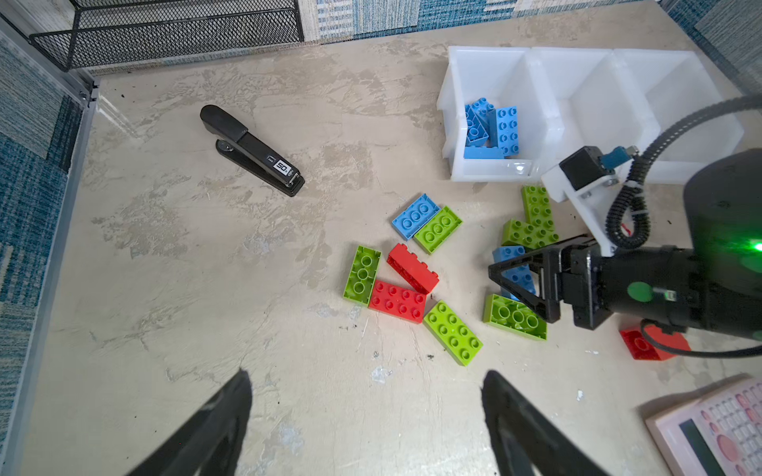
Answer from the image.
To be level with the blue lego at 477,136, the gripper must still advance 36.0 centimeters.
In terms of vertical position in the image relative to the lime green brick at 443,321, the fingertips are further down.
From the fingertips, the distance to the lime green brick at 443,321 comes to 23.4 centimeters.
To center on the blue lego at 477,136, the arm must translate right.
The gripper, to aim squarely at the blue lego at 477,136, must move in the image up.
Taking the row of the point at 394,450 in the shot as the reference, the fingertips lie above it.
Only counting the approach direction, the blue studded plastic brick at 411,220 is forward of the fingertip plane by 26.3 centimeters.
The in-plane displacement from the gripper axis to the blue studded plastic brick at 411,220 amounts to 6.4 centimeters right and 6.2 centimeters down.
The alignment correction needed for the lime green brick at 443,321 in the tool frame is 9.1 centimeters right and 13.7 centimeters down.
